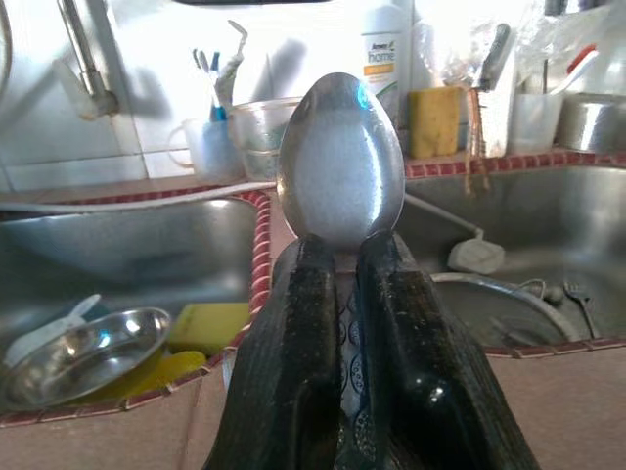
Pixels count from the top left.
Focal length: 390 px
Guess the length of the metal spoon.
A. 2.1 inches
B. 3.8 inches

A.

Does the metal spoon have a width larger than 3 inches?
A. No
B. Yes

A.

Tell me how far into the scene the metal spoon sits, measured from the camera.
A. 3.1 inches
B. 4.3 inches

B.

